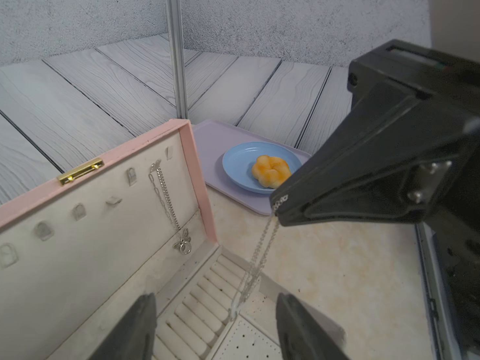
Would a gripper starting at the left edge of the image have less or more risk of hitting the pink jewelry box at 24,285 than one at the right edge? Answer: more
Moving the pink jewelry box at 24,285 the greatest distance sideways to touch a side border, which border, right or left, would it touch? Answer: right
